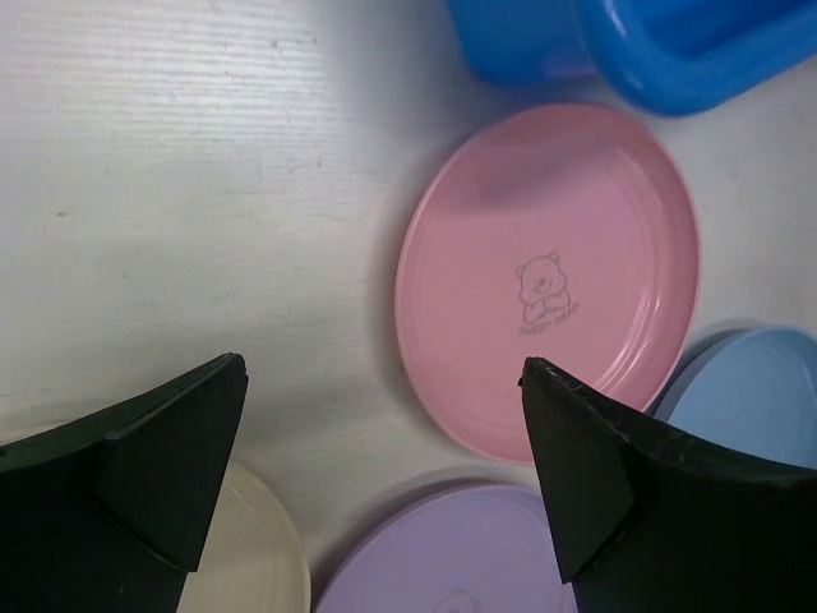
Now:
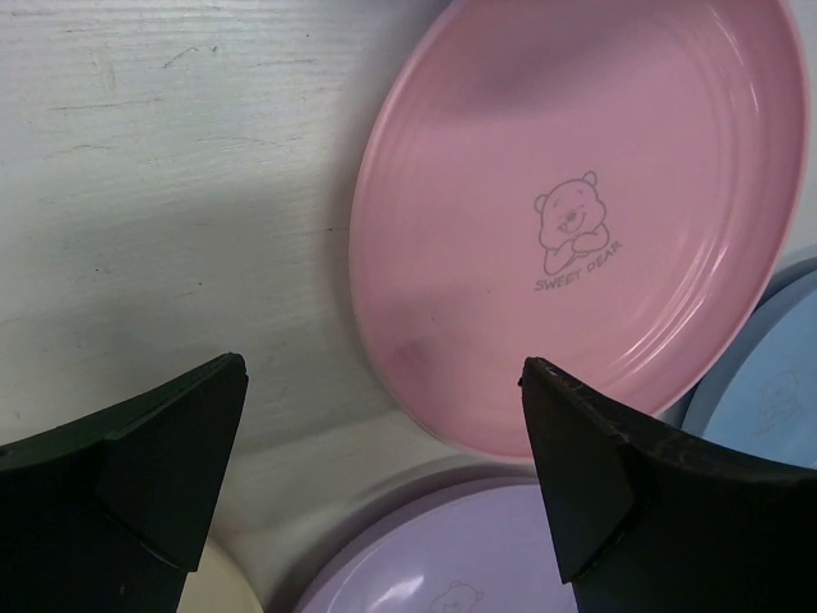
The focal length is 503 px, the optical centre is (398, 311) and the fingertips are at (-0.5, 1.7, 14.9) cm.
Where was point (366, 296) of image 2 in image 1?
[404, 321]
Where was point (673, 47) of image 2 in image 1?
[604, 175]
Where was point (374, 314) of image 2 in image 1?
[409, 336]
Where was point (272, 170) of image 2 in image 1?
[344, 238]
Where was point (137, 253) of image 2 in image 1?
[253, 285]
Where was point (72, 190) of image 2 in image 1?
[222, 242]
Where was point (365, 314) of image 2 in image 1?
[403, 335]
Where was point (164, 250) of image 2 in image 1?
[271, 285]
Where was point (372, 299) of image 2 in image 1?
[408, 324]
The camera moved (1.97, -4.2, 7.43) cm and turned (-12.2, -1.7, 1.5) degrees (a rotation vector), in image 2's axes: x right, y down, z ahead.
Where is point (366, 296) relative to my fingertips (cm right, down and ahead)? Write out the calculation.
Match in image 1: (404, 321)
Lens distortion: small
With the camera's turn undone = (404, 321) rotated by (12.2, 1.7, -1.5) degrees = (418, 212)
Parallax in y = 212 - 296 = -84 px
Pixels from centre = 212 - 311 = -99 px
Depth = (focal length * move down - pixels from centre * move ahead) / parallax = (503 * (-4.2) - (-99) * 7.43) / (-84) = (-2112.6 - (-735.57)) / (-84) = -1377.03 / (-84) = 16.4 cm
Right of the camera = (x - centre x) * depth / focal length = (366 - 398) * 16.4 / 503 = -1.0 cm
Down from the camera = (y - centre y) * depth / focal length = (296 - 311) * 16.4 / 503 = -0.5 cm
Offset = (right, down, depth) - fingertips = (-1.0, -0.5, 16.4) - (-0.5, 1.7, 14.9) = (-0.5, -2.2, 1.5) cm
Between the fingers? no
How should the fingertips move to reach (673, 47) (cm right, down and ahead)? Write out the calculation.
Match in image 1: (604, 175)
Lens distortion: small
With the camera's turn undone = (604, 175) rotated by (12.2, 1.7, -1.5) degrees = (635, 42)
Parallax in x = 635 - 673 = -38 px
Pixels from centre = 635 - 398 = 237 px
Depth = (focal length * move right - pixels from centre * move ahead) / parallax = (503 * 1.97 - 237 * 7.43) / (-38) = (990.91 - 1760.91) / (-38) = -770 / (-38) = 20.3 cm
Right of the camera ~ 11.3 cm
Down from the camera ~ -10.8 cm
Offset = (right, down, depth) - fingertips = (11.3, -10.8, 20.3) - (-0.5, 1.7, 14.9) = (11.8, -12.5, 5.4) cm
Between the fingers? no
